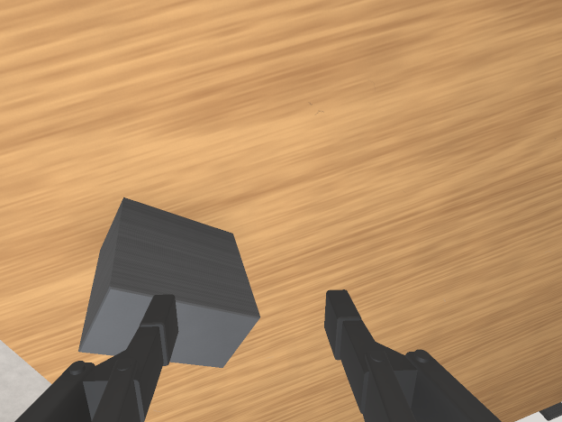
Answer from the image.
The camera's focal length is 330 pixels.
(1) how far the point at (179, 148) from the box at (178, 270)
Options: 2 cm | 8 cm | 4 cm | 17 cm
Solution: 8 cm
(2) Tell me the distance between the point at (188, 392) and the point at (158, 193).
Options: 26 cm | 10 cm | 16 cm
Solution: 26 cm
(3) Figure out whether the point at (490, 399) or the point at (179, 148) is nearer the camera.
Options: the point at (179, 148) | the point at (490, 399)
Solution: the point at (179, 148)
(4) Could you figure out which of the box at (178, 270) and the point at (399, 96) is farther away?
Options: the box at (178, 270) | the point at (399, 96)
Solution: the point at (399, 96)
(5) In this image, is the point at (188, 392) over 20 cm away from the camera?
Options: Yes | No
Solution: Yes
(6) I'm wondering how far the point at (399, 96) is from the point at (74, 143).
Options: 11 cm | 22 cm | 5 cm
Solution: 22 cm
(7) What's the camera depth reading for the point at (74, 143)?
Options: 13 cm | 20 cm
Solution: 20 cm
